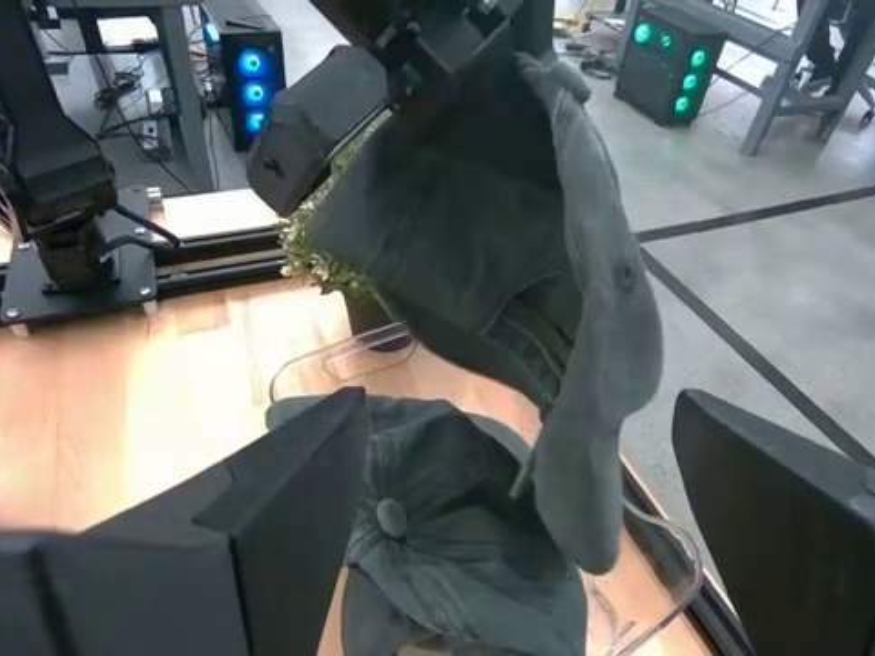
Aligning the TCP with the button at [389, 511] requires a shift to the left.
The TCP must translate sideways to align with the hat at [471, 210], by 0.7 cm to the left.
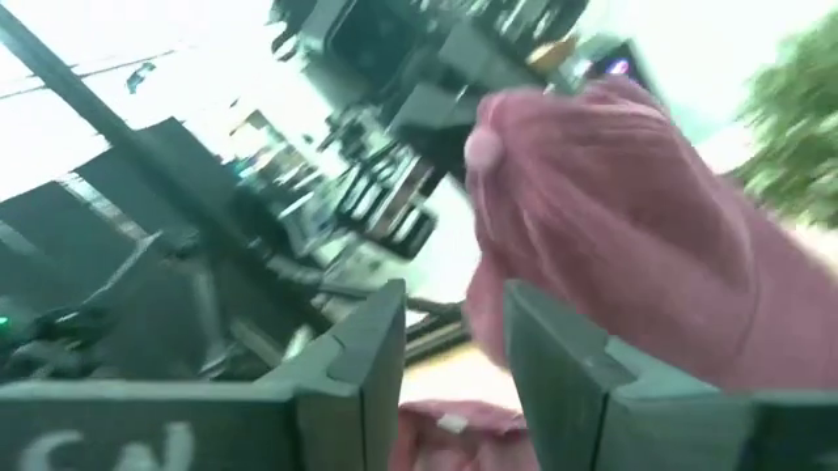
Aligning the TCP with the maroon hat requires a shift to the right.
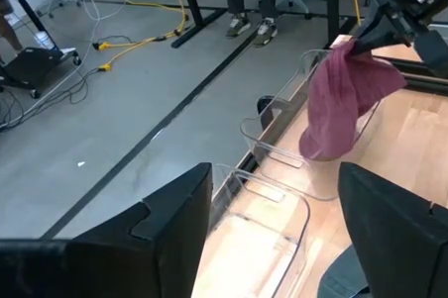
Aligning the TCP with the maroon fabric at [355, 79] requires a shift to the right.
